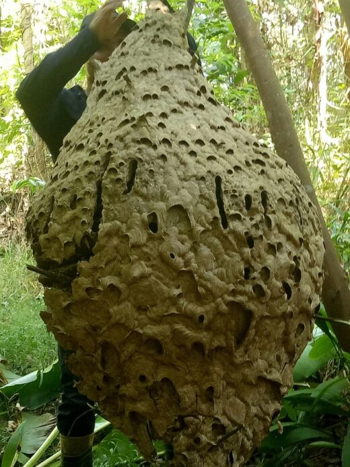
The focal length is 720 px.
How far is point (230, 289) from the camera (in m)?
1.926
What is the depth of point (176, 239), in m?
1.930
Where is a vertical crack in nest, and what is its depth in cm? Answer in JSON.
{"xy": [221, 202], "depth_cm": 198.2}
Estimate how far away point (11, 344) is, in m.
4.495
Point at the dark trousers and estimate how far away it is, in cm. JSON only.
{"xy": [73, 404], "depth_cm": 277.9}
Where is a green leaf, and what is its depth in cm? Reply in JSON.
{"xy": [291, 437], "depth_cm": 278.7}
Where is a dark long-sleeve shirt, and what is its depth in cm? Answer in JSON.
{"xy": [52, 91], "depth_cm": 241.9}
